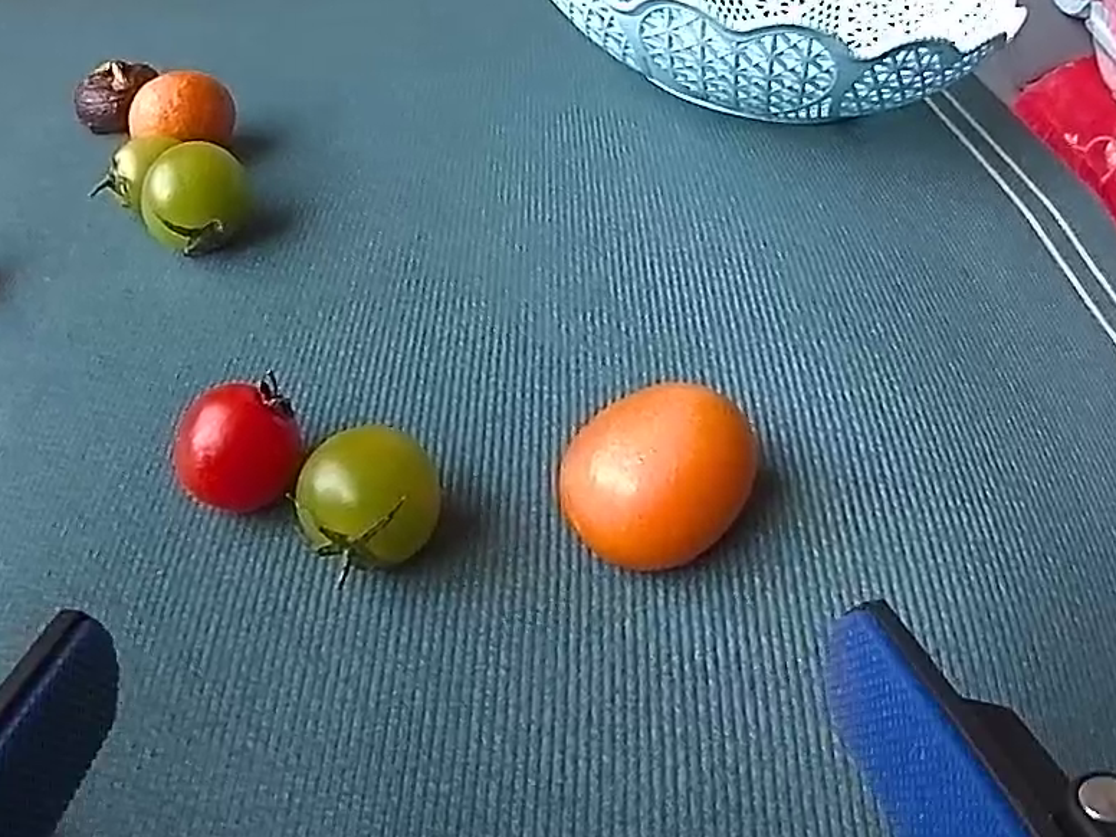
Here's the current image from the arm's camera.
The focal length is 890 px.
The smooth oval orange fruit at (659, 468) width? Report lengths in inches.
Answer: Around 1.6in.
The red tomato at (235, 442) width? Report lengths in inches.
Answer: Around 1.1in.
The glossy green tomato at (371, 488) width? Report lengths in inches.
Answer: Around 1.2in.
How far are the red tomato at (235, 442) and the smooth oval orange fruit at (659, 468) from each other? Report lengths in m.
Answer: Around 0.089m.
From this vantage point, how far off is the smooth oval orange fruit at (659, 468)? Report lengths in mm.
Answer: Around 167mm.
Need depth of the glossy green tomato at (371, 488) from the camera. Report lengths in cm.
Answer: Around 17.3cm.
